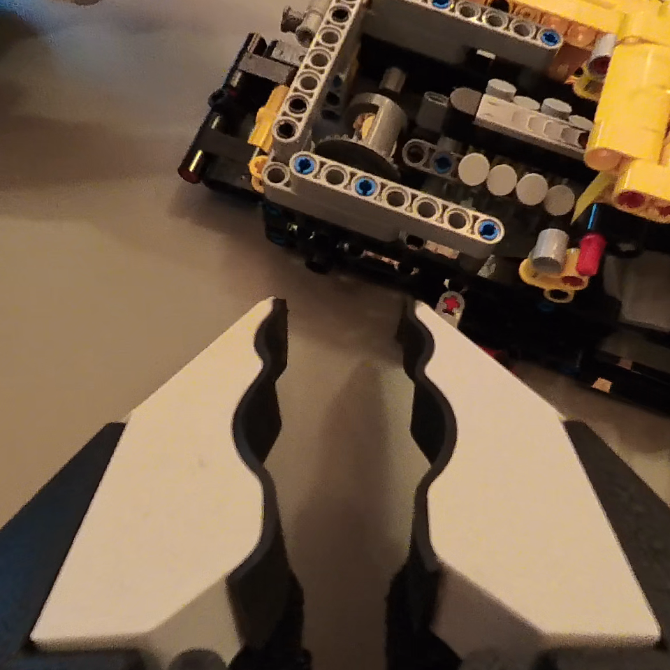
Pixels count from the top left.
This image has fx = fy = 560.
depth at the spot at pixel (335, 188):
14.0 centimeters
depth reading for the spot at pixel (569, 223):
14.7 centimeters
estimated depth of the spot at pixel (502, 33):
15.9 centimeters
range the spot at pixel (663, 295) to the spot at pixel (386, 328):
8.0 centimeters
